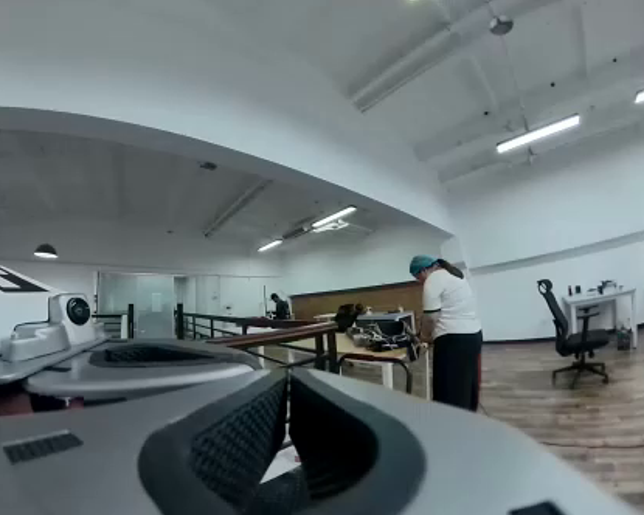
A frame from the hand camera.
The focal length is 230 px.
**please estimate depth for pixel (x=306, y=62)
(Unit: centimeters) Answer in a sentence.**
The z-distance from the camera to pixel (x=306, y=62) is 214 centimeters.

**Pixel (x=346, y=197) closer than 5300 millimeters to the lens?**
Yep.

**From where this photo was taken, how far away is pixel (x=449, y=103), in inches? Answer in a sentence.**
The range from the camera to pixel (x=449, y=103) is 110 inches.

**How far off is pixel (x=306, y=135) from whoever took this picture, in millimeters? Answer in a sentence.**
The depth of pixel (x=306, y=135) is 1899 millimeters.

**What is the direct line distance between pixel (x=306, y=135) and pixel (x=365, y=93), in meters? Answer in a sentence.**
From pixel (x=306, y=135) to pixel (x=365, y=93) it is 1.29 meters.

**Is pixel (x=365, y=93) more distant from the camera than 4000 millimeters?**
Nope.

